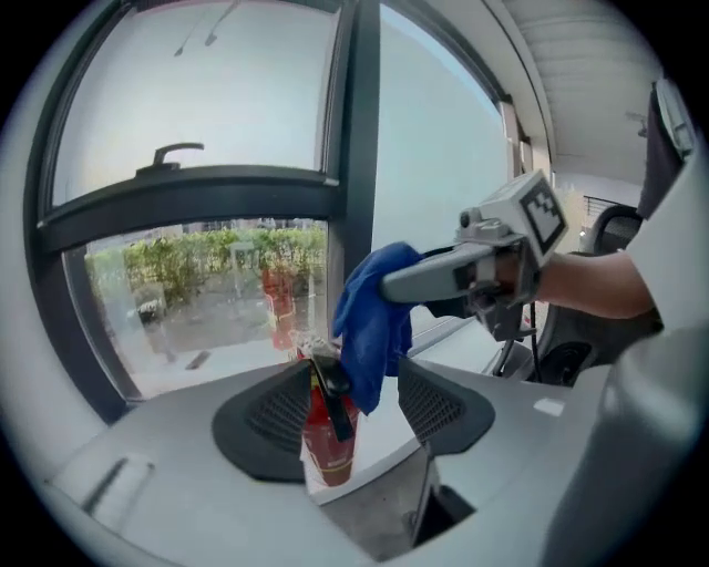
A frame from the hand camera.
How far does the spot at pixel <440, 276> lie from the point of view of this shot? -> 12.4 cm
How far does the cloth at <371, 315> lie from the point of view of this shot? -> 13.8 cm
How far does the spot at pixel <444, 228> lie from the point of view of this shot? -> 73.4 cm
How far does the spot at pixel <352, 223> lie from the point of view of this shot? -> 36.9 cm
